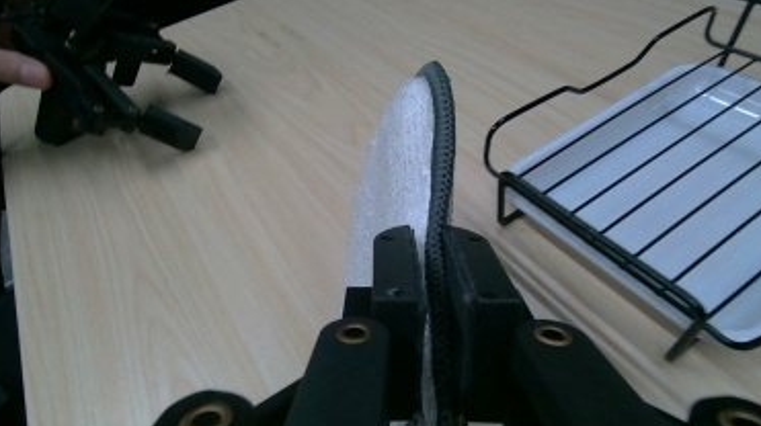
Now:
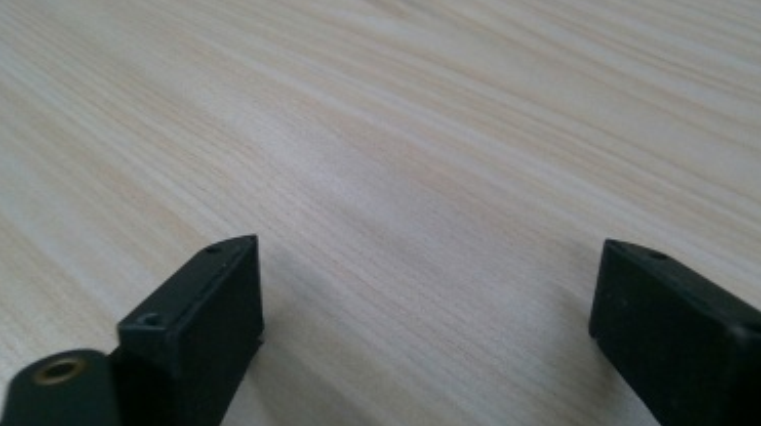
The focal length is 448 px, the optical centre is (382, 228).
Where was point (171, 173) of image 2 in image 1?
out of view
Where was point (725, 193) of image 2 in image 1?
out of view
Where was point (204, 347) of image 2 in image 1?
on the gripper
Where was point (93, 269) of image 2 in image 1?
out of view
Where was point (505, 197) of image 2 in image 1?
out of view
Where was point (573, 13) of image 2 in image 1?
out of view
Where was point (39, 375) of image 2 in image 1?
on the gripper
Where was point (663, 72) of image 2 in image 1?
out of view
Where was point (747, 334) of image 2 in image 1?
on the gripper
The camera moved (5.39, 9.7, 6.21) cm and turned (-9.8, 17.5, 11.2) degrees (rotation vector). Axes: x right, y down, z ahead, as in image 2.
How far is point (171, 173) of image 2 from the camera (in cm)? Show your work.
In image 1: out of view, so can't triangulate
Depth by eye ~ 12.5 cm
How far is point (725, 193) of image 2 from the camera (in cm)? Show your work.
In image 1: out of view, so can't triangulate
Depth by eye ~ 12.1 cm
